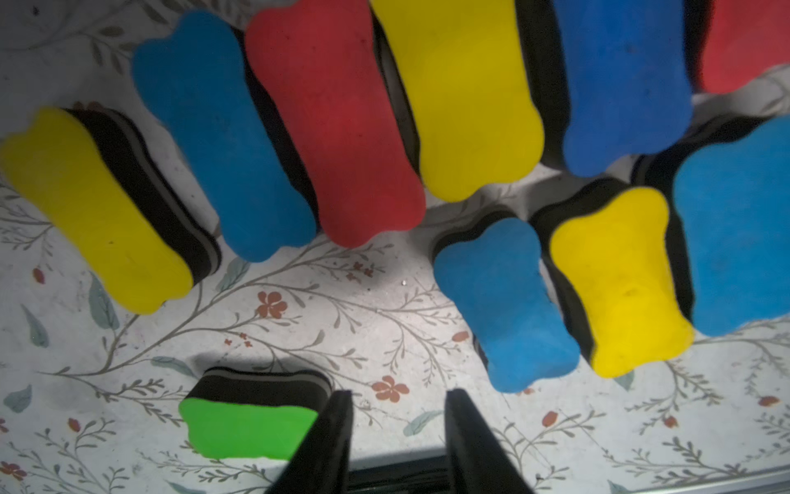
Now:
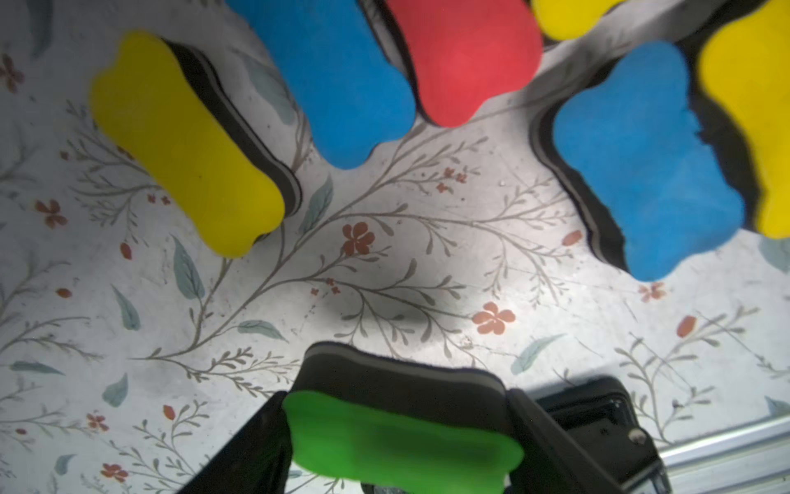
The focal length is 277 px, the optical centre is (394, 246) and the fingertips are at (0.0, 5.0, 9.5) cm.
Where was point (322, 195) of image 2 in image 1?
[240, 264]
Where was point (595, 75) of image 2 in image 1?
[478, 224]
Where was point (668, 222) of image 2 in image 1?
[523, 351]
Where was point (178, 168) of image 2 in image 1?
[89, 232]
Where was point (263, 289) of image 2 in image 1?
[178, 332]
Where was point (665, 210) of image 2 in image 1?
[521, 342]
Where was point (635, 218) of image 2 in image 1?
[496, 345]
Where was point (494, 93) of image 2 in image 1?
[386, 229]
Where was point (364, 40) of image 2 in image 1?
[273, 166]
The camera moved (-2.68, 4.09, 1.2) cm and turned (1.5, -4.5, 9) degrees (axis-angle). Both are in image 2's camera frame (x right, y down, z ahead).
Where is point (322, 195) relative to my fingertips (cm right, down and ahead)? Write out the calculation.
Match in image 1: (240, 264)
Lens distortion: small
Corrected for the turn = (240, 264) rotated by (-1.5, 4.5, -9) degrees = (272, 292)
Parallax in y = 292 - 195 = 97 px
Pixels from centre = 292 - 246 = 46 px
Depth = (focal length * move down - pixels from centre * move ahead) / parallax = (277 * 4.09 - 46 * 1.2) / 97 = (1132.93 - 55.2) / 97 = 1077.73 / 97 = 11.1 cm
Right of the camera = (x - centre x) * depth / focal length = (322 - 394) * 11.1 / 277 = -2.9 cm
Down from the camera = (y - centre y) * depth / focal length = (195 - 246) * 11.1 / 277 = -2.0 cm
From the fingertips = (right, down, depth) - fingertips = (-2.9, -2.0, 11.1) - (0.0, 5.0, 9.5) = (-2.9, -7.0, 1.6) cm
Between the fingers? no
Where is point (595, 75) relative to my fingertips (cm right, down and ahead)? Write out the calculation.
Match in image 1: (478, 224)
Lens distortion: small
Corrected for the turn = (478, 224) rotated by (-1.5, 4.5, -9) degrees = (498, 216)
Parallax in y = 216 - 75 = 141 px
Pixels from centre = 216 - 246 = -30 px
Depth = (focal length * move down - pixels from centre * move ahead) / parallax = (277 * 4.09 - (-30) * 1.2) / 141 = (1132.93 - (-36)) / 141 = 1168.93 / 141 = 8.3 cm
Right of the camera: about 6.0 cm
Down from the camera: about -4.8 cm
From the fingertips = (right, down, depth) - fingertips = (6.0, -4.8, 8.3) - (0.0, 5.0, 9.5) = (6.0, -9.8, -1.2) cm
Between the fingers? no
